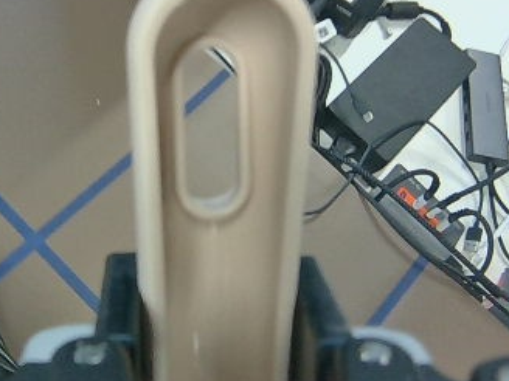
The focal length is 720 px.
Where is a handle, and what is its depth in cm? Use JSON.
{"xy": [218, 257], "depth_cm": 15.4}
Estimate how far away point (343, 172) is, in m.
0.660
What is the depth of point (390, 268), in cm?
62.4
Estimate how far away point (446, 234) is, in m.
0.654
